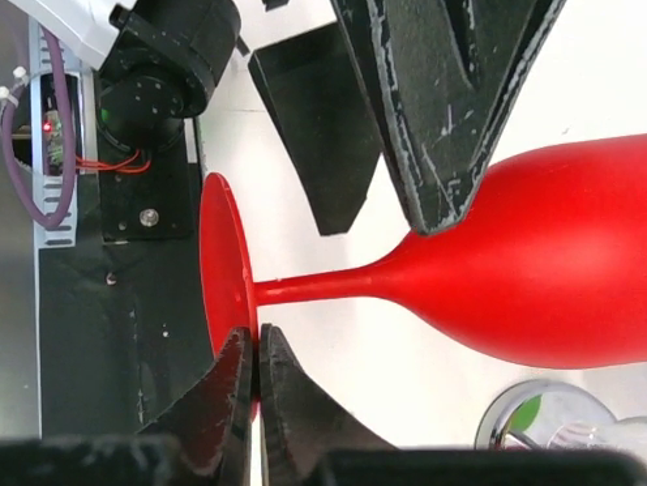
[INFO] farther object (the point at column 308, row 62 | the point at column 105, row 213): the point at column 105, row 213
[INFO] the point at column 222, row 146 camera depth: 18.6 in
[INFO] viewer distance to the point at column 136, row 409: 14.9 in
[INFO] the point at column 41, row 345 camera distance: 14.5 in
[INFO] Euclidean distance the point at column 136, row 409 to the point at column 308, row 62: 10.7 in
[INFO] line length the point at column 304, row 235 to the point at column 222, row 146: 4.0 in
